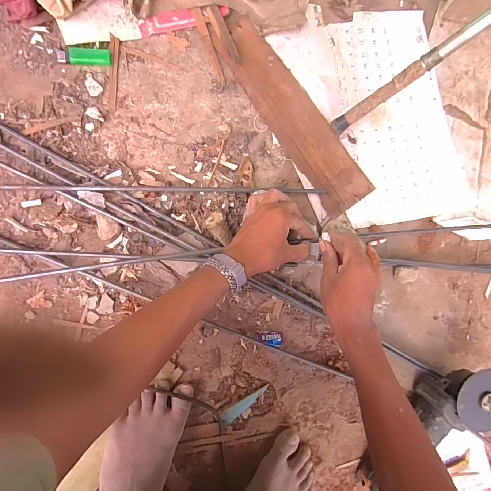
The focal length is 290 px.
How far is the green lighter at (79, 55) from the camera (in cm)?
47.2
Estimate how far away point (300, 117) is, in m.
0.53
